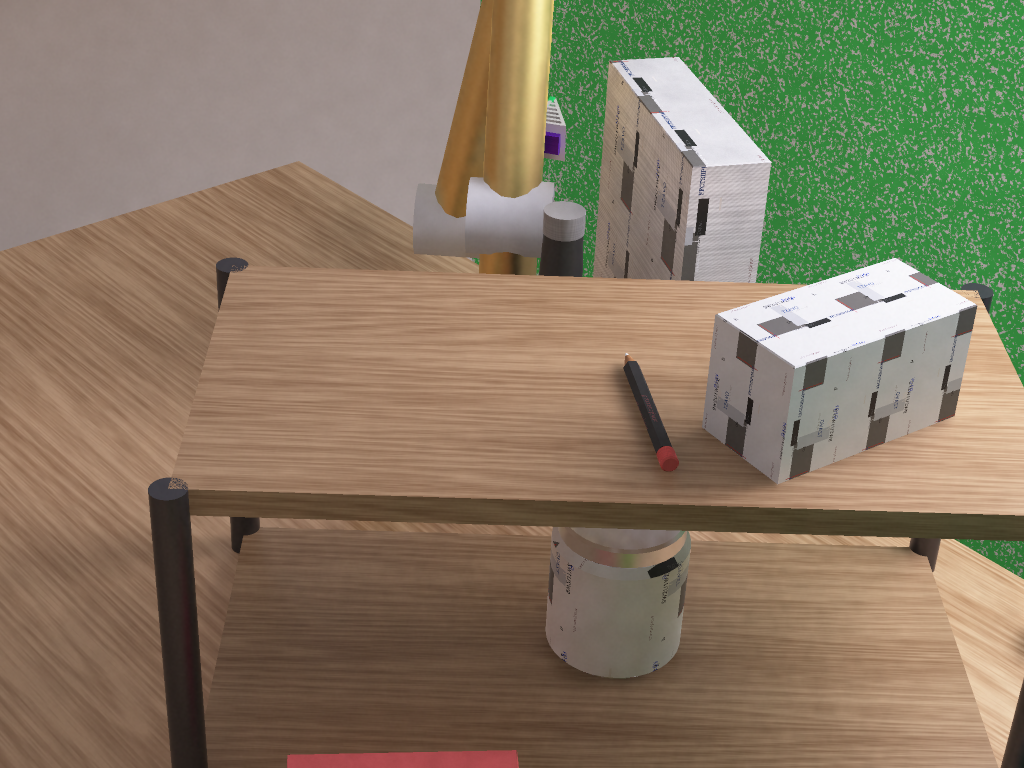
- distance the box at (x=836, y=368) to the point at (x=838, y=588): 1 foot.
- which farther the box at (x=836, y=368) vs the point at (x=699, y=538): The point at (x=699, y=538).
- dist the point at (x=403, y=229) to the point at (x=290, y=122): 8 feet.
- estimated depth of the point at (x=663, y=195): 4 feet.
